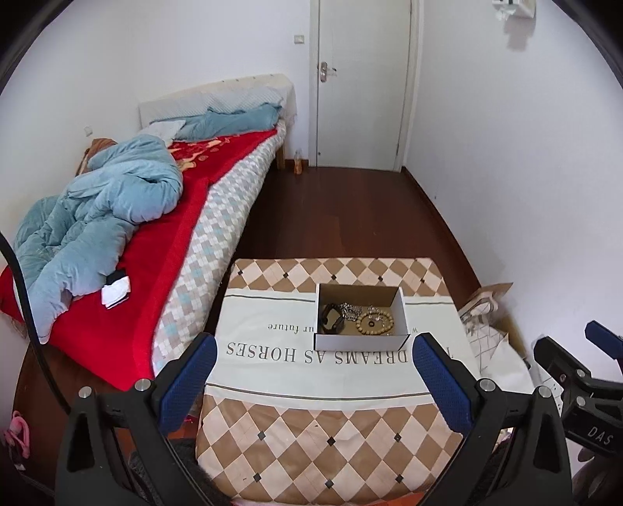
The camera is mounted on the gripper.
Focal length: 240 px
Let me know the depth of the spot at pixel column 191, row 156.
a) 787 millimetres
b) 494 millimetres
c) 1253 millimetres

c

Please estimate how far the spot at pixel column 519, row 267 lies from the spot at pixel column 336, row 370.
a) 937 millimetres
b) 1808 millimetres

a

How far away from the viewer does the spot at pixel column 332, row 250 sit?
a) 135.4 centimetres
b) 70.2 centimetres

a

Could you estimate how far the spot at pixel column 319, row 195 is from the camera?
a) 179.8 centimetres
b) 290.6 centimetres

a

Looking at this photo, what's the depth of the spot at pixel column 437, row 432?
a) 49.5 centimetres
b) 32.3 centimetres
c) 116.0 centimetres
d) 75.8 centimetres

b

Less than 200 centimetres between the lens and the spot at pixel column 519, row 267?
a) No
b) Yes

b

